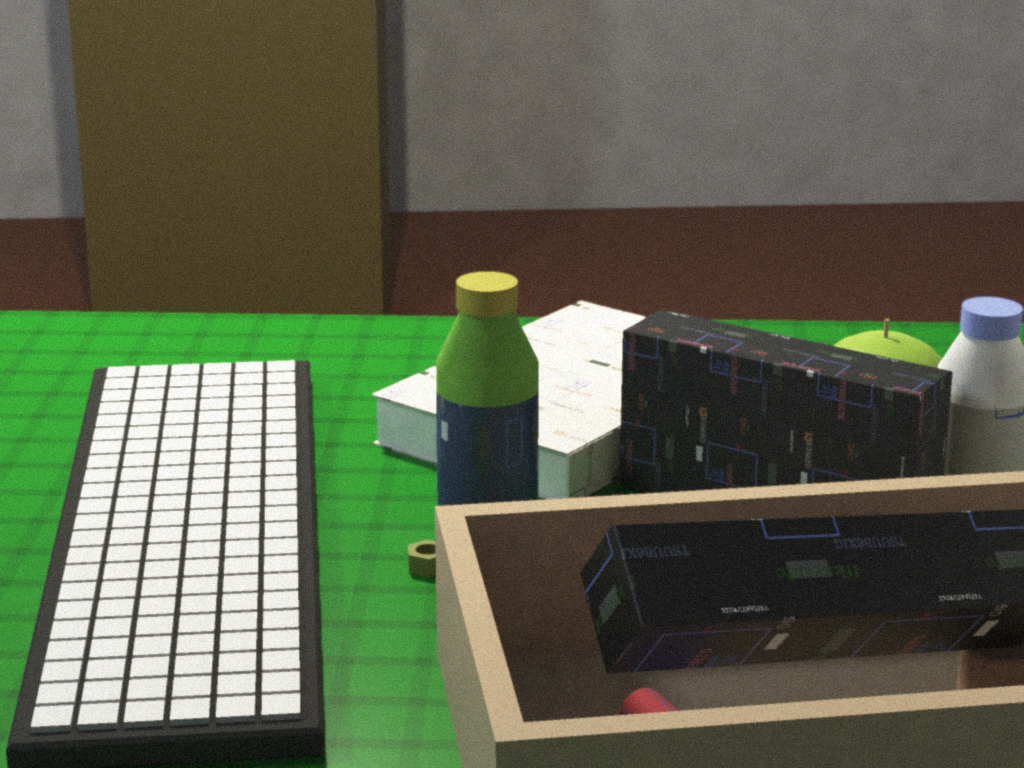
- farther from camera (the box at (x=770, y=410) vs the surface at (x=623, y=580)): the box at (x=770, y=410)
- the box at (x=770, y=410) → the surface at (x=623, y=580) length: 27.7 centimeters
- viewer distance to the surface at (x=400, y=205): 374.3 centimeters
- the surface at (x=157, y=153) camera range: 306.5 centimeters
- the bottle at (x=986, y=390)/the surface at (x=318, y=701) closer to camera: the surface at (x=318, y=701)
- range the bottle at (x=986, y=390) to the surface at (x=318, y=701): 38.2 centimeters
